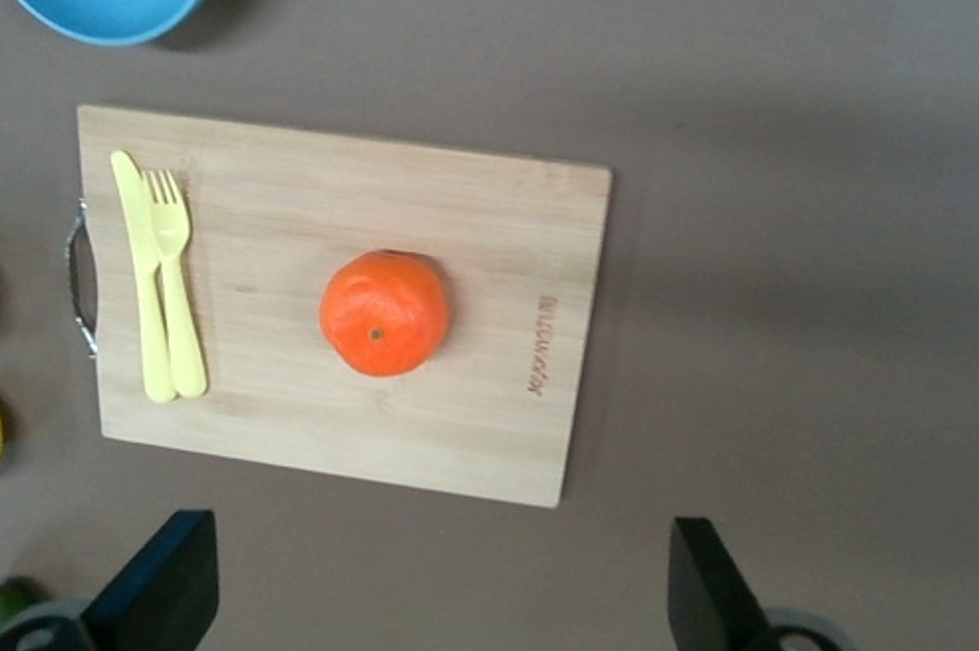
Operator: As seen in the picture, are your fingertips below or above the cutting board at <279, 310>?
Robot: Below.
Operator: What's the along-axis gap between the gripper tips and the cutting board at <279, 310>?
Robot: 34.2cm.
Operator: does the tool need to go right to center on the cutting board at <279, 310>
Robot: No.
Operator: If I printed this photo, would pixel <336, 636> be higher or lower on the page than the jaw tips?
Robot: Lower.
